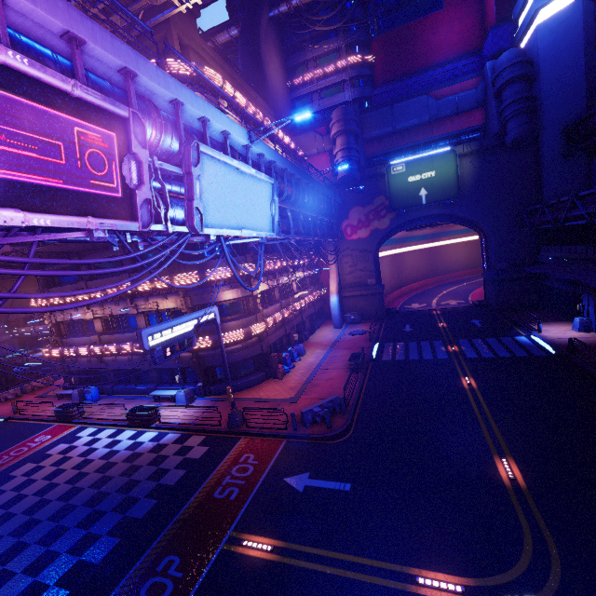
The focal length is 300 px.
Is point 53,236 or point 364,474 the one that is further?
point 364,474

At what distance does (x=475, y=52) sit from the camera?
39344 mm

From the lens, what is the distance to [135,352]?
23391 mm

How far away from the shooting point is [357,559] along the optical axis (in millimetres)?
9133

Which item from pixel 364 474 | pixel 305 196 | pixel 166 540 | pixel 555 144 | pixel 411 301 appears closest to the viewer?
pixel 166 540

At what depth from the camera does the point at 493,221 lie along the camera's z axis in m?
33.0

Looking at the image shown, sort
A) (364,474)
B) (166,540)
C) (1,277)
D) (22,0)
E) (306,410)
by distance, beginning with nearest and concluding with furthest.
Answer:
(22,0), (166,540), (364,474), (306,410), (1,277)

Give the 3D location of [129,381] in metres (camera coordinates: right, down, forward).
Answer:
(-14.74, 7.31, 26.12)

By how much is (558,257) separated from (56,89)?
102 feet

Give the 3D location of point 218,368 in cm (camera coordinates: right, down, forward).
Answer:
(-616, 544, 2305)

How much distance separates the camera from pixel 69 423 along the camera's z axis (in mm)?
22234

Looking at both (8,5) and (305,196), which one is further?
(305,196)

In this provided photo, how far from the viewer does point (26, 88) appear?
225 inches

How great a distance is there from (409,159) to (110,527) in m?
39.1

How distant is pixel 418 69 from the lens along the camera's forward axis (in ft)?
137

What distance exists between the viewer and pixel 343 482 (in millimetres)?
12258

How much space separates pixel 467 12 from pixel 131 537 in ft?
200

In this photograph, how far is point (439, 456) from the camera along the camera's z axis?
12867 mm

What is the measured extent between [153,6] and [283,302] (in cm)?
2389

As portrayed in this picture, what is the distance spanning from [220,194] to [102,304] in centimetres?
1909

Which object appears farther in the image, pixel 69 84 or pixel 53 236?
pixel 53 236

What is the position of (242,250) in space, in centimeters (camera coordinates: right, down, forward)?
(-433, -367, 2328)

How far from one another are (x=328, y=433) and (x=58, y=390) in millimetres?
29590
